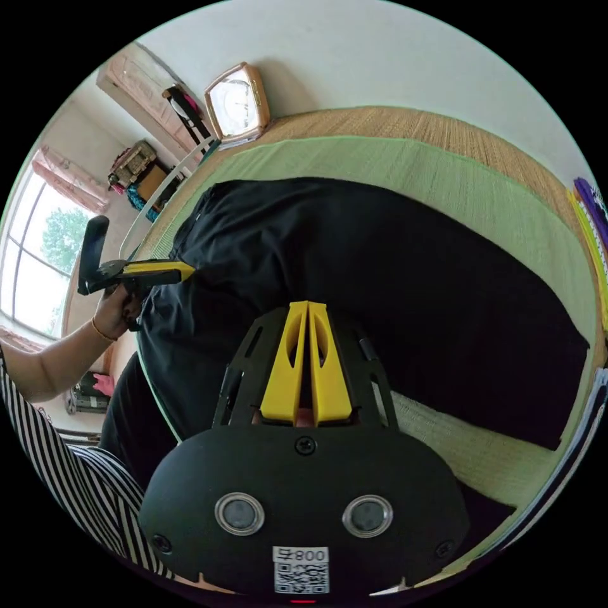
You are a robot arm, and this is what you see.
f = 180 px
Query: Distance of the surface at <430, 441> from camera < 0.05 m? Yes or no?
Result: No
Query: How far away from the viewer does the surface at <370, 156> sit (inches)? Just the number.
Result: 8.7
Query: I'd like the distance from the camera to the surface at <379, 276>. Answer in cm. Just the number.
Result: 15.9
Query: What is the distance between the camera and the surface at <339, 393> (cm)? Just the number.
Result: 6.6
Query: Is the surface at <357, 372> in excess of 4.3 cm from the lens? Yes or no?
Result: Yes
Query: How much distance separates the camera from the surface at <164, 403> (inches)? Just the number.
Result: 8.0
